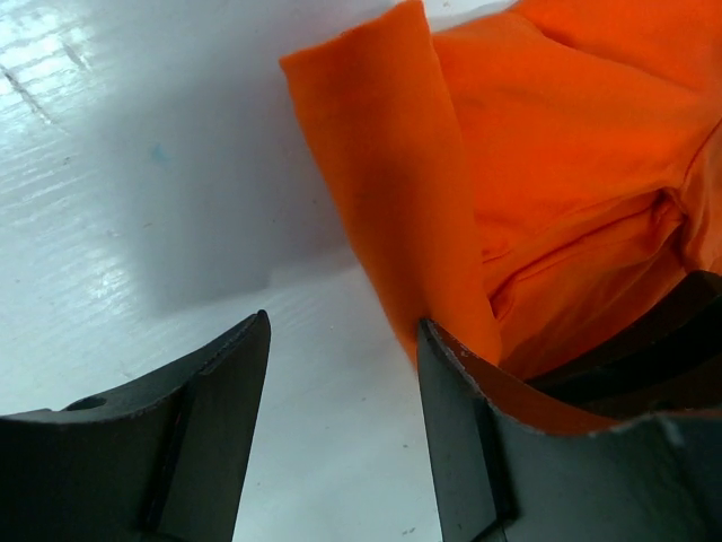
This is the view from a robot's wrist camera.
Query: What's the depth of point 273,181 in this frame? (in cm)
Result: about 15cm
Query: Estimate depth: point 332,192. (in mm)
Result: about 144mm
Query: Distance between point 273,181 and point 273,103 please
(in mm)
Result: about 25mm
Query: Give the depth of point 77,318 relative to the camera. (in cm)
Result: about 14cm
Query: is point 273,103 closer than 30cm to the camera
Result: yep
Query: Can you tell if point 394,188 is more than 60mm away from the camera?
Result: yep
